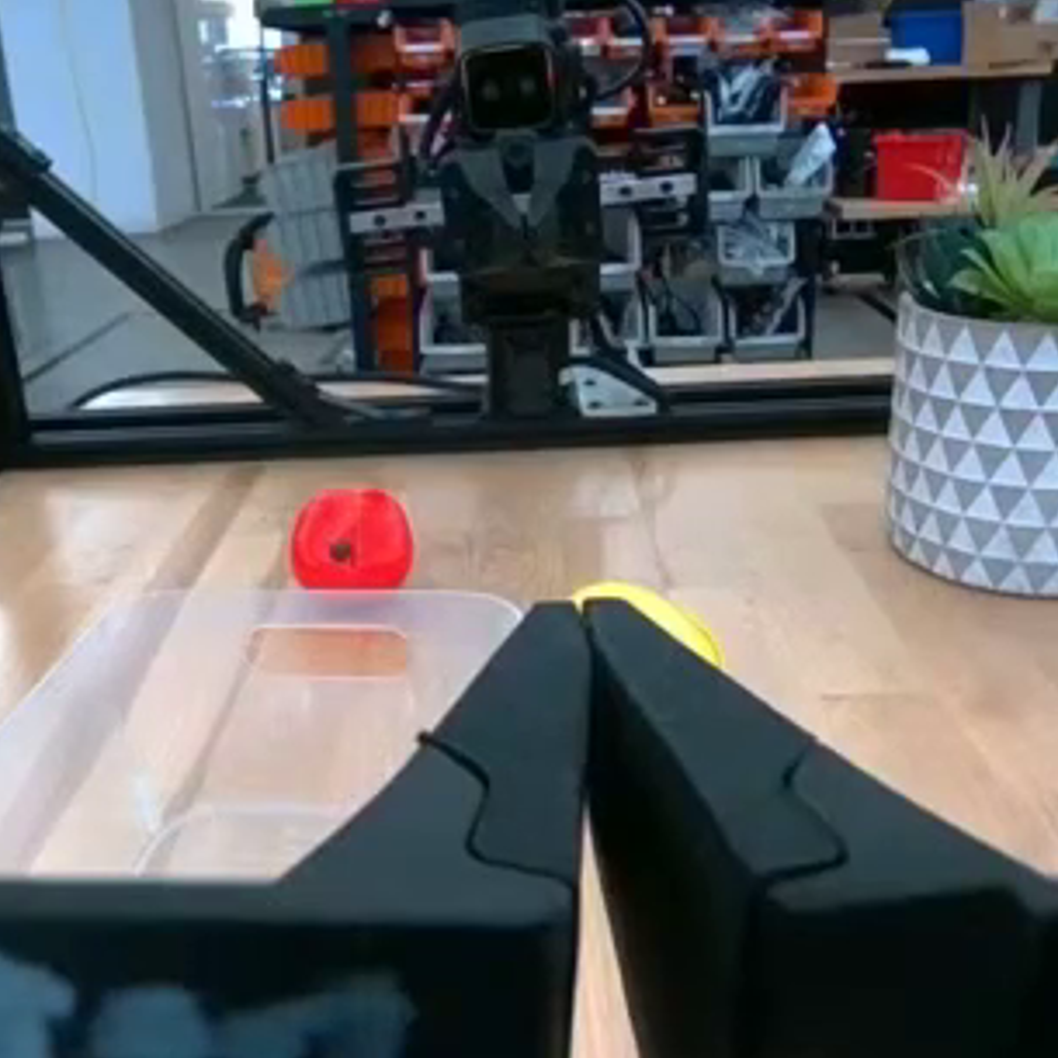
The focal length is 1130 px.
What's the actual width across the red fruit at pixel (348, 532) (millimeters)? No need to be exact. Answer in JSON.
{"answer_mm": 55}
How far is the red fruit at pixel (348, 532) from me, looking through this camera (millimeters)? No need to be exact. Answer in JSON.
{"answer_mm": 527}
